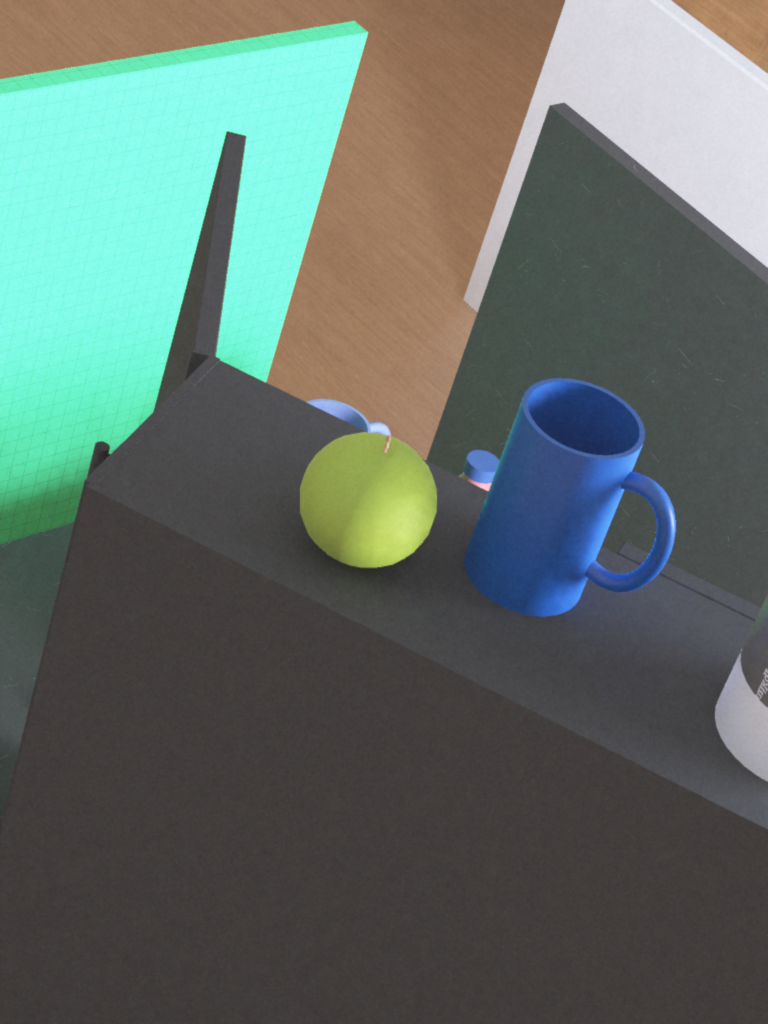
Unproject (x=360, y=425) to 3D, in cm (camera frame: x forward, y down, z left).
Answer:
(242.5, -8.1, 2.2)

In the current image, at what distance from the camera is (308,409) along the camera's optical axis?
4.836 feet

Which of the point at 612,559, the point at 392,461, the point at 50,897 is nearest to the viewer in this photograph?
the point at 392,461

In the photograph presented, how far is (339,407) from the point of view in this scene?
7.973 feet

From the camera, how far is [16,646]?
2.172 meters

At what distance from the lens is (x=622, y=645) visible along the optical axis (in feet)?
4.540

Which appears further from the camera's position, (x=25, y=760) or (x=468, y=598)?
(x=25, y=760)

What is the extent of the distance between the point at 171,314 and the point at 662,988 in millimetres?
1195

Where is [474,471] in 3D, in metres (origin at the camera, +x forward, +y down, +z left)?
(2.211, -0.035, -0.078)

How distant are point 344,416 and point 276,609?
1.085 metres

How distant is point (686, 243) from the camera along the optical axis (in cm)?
231.2

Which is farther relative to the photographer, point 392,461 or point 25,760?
point 25,760

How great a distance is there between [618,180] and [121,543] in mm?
1088

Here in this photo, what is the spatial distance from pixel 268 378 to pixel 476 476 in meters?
1.948

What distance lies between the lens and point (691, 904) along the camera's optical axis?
52.96 inches

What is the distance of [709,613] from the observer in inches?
56.12

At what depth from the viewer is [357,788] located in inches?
55.08

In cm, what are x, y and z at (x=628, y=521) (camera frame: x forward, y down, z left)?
(245.6, 0.9, -23.3)

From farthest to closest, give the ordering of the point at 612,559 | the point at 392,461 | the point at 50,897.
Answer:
the point at 50,897 → the point at 612,559 → the point at 392,461

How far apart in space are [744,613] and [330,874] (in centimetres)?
27.3

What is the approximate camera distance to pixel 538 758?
1338 mm

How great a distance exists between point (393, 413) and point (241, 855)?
2.713 m
